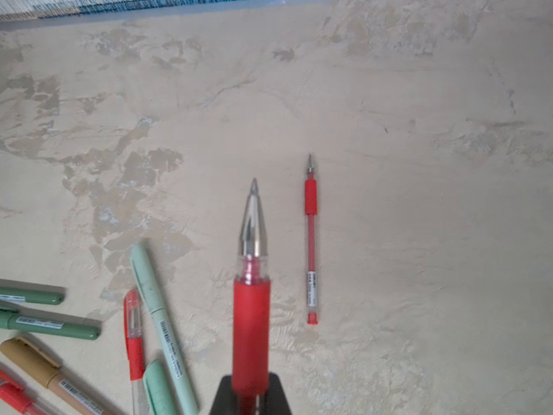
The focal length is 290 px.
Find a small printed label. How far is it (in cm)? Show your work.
Position in the image: (64, 383)
Edge pixels: (61, 381), (101, 413)
Apparent size = sqrt((101 - 61)^2 + (413 - 381)^2) = 51 px
Actual size ≈ 4.2 cm
Depth = focal length * actual size / apparent size = 290 * 4.2 / 51 = 23.9 cm
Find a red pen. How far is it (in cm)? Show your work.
Position in the image: (309, 174)
Edge pixels: (310, 154), (313, 324)
Apparent size = sqrt((313 - 310)^2 + (324 - 154)^2) = 170 px
Actual size ≈ 13.9 cm
Depth = focal length * actual size / apparent size = 290 * 13.9 / 170 = 23.7 cm
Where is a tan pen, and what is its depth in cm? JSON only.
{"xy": [24, 354], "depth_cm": 24.3}
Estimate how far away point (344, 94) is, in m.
0.288
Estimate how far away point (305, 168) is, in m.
0.270
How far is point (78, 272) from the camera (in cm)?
26.9
